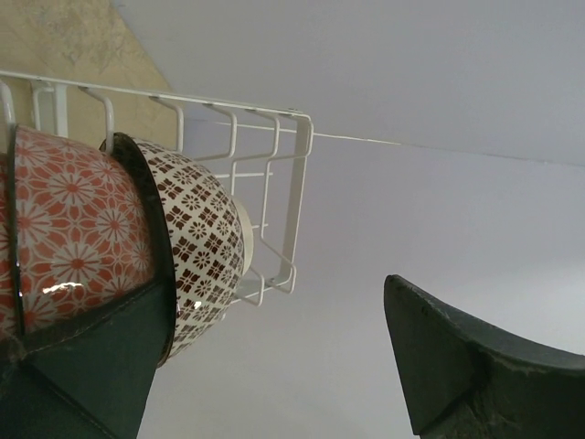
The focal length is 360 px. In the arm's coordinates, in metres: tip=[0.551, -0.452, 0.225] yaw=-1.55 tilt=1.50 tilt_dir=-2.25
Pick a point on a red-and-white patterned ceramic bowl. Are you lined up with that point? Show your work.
Red-and-white patterned ceramic bowl: pixel (84, 253)
Where the gripper would land if lowered vertically: (213, 276)
Offset right in the image: about 0.009 m (measured parallel to the ground, though from here the point appears left of the landing spot)
Offset up in the image: about 0.037 m
Image right, in the arm's axes = (cos(yaw), sin(yaw)) = (cos(-1.55), sin(-1.55)) = (0.021, -1.000)
Image up, in the arm's axes = (-sin(yaw), cos(yaw)) = (1.000, 0.021)
Move = offset right * image right + offset up * image up = 0.009 * (0.021, -1.000) + 0.037 * (1.000, 0.021) = (0.037, -0.008) m
New position = tip + move = (0.551, -0.452) + (0.037, -0.008) = (0.588, -0.460) m
Distance to move = sqrt(0.037^2 + (-0.008)^2) = 0.038 m
Lined up (within 0.02 m)? 0.038 >= 0.02, so no
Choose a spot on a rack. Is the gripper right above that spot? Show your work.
Rack: pixel (247, 288)
Where the gripper would land if lowered vertically: (213, 276)
Offset right in the image: about -0.028 m (measured parallel to the ground, though from here the point appears right of the landing spot)
Offset up in the image: about -0.163 m
Image right, in the arm's axes = (cos(yaw), sin(yaw)) = (cos(-1.55), sin(-1.55)) = (0.021, -1.000)
Image up, in the arm's axes = (-sin(yaw), cos(yaw)) = (1.000, 0.021)
Move = offset right * image right + offset up * image up = -0.028 * (0.021, -1.000) + (-0.163) * (1.000, 0.021) = (-0.164, 0.025) m
New position = tip + move = (0.551, -0.452) + (-0.164, 0.025) = (0.387, -0.427) m
Distance to move = sqrt((-0.164)^2 + 0.025^2) = 0.166 m
Lined up (within 0.02 m)? 0.166 >= 0.02, so no
